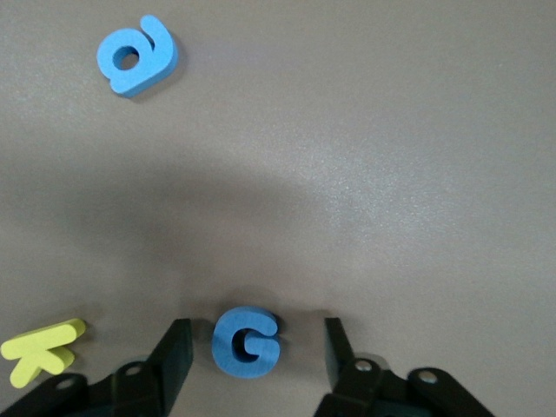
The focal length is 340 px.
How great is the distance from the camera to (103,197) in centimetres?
15.0

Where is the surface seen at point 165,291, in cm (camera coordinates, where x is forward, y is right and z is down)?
(15.4, -5.3, 3.8)

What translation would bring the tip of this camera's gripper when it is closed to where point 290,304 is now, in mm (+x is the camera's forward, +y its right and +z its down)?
(-7, 16, -16)

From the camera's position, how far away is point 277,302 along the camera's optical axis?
157 mm

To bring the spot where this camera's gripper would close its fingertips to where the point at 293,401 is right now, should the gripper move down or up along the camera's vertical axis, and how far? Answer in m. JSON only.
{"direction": "down", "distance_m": 0.032}

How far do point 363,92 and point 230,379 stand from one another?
14.7cm

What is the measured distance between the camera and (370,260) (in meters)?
0.16

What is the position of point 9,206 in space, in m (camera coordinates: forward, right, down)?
(0.149, -0.120, -0.002)

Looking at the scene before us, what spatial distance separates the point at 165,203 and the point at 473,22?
164mm

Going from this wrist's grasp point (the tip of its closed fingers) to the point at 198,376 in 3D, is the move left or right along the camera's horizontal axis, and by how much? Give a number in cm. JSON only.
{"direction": "left", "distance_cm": 2.8}

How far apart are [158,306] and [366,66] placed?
5.71 inches

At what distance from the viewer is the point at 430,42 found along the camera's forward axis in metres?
0.15

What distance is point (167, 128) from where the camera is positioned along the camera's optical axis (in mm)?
150

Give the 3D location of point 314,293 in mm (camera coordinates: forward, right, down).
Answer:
(157, 16, 39)

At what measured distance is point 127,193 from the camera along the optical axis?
0.15 metres

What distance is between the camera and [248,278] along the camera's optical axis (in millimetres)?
155

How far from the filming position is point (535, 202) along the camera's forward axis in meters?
0.16

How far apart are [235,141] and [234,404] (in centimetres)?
12.4

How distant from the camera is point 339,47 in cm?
15.1

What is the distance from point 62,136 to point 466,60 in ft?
0.61

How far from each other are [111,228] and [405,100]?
0.15 metres

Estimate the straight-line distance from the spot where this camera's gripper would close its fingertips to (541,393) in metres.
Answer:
0.14
